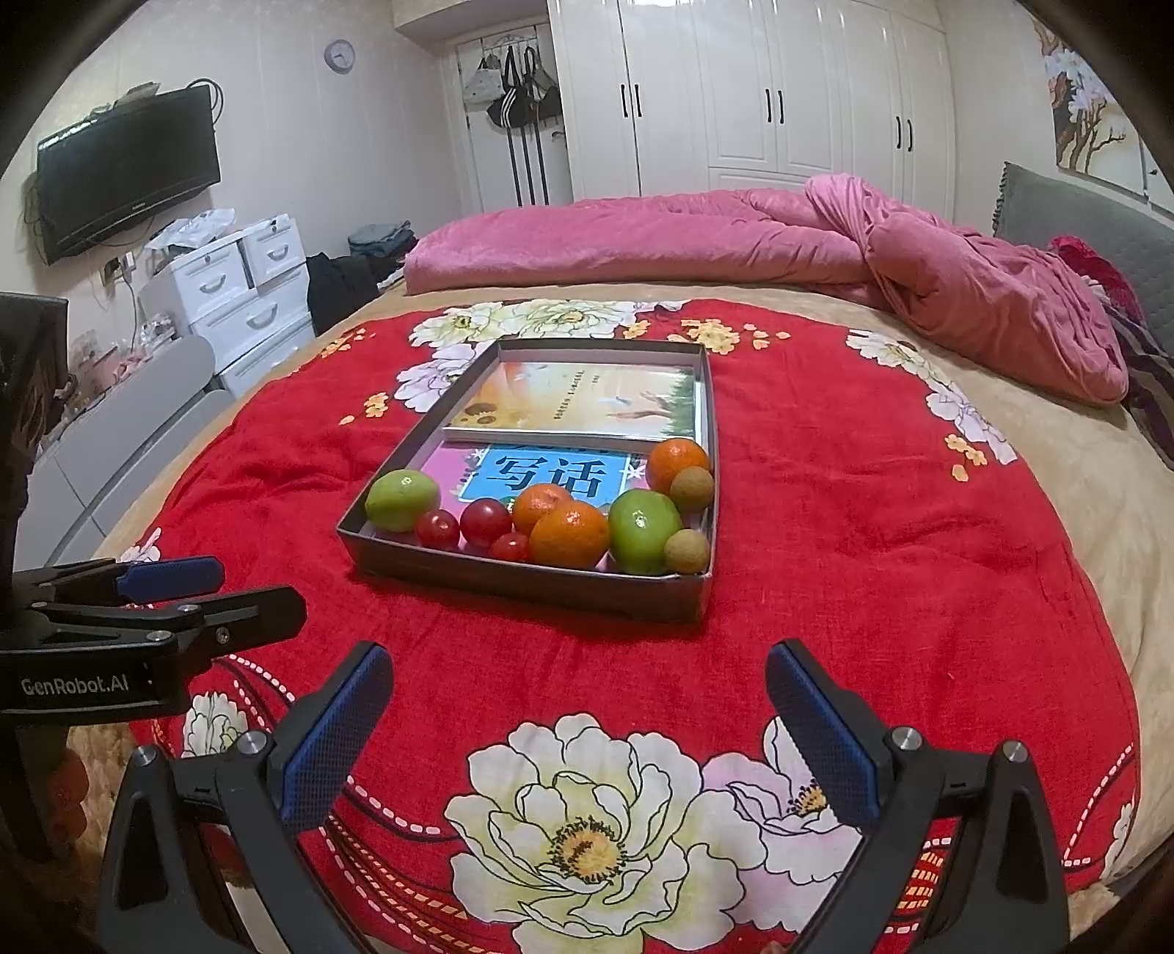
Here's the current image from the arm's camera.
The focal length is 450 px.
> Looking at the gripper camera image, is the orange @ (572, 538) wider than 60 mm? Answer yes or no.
no
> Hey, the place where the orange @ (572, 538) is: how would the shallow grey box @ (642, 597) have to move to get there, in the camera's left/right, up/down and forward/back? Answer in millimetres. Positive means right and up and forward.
[-35, 30, 0]
